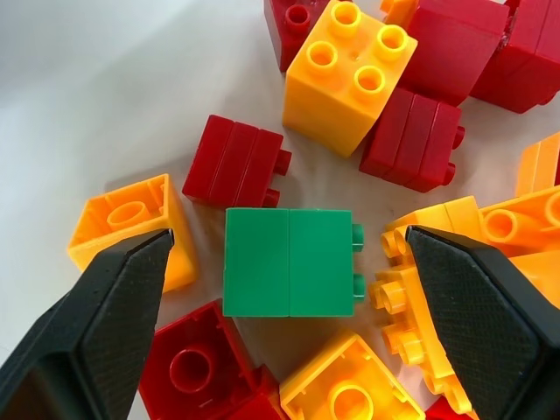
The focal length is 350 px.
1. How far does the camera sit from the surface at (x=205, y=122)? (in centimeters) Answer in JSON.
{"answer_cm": 14.1}
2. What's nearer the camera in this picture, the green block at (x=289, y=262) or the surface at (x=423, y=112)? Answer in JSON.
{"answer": "green block at (x=289, y=262)"}
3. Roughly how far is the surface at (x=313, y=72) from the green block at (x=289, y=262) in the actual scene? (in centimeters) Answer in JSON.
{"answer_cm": 5.8}
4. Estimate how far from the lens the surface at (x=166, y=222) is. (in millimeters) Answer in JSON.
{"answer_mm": 103}
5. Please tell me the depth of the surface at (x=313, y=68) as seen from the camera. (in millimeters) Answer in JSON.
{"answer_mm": 104}
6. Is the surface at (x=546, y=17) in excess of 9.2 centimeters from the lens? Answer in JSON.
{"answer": true}
